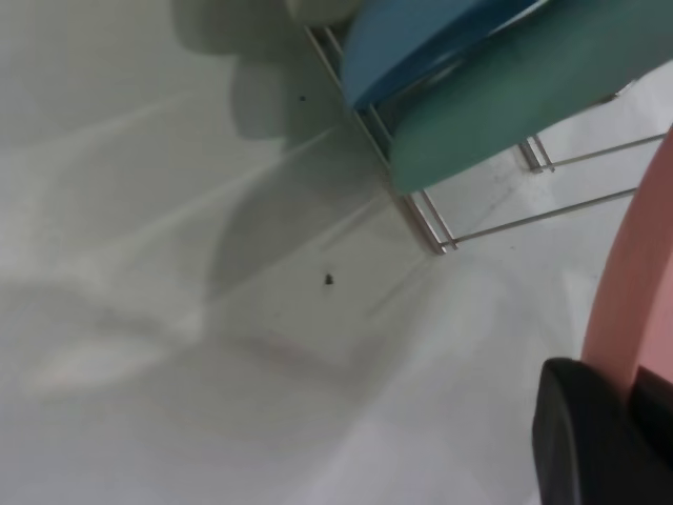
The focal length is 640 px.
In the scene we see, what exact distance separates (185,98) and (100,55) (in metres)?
0.033

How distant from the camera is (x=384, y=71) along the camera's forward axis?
0.617 ft

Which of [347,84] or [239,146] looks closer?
[347,84]

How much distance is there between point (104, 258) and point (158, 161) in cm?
4.2

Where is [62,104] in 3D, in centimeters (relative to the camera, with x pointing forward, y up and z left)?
(22.9, 5.5, 9.9)

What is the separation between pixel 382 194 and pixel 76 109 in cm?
13.2

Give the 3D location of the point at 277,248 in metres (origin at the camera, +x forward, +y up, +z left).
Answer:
(0.264, 0.005, 0.027)

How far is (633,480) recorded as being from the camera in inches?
3.29

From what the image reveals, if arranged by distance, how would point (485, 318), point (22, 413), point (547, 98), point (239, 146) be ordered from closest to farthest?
point (547, 98) < point (22, 413) < point (239, 146) < point (485, 318)

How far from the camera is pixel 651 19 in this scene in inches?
5.54

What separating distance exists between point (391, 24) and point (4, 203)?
13.9 cm

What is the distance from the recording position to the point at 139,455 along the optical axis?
0.228m

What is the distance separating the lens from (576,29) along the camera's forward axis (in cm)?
15.3

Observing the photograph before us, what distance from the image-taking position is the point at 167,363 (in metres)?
0.236

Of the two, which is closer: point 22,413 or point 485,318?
point 22,413

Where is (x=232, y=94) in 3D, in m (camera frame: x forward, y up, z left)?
(0.262, 0.067, 0.045)

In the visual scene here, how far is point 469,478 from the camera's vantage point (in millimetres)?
303

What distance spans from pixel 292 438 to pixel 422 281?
94 millimetres

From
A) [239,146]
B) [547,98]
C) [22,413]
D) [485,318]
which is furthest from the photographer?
[485,318]

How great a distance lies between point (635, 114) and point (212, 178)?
0.955 feet

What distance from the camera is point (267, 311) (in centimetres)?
25.9

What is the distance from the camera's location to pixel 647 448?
3.61 inches

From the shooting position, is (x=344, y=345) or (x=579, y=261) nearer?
(x=344, y=345)
